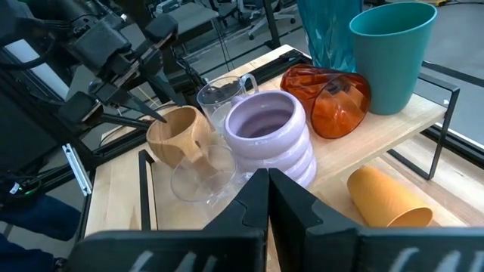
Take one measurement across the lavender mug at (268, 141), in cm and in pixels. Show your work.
Actual span ≈ 8.2 cm
Edge pixels: (232, 151), (308, 132)
Span in pixels = √((308 − 232)² + (151 − 132)²) = 78 px
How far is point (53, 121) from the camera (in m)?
0.630
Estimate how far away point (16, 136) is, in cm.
249.2
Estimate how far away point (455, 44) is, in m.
2.008
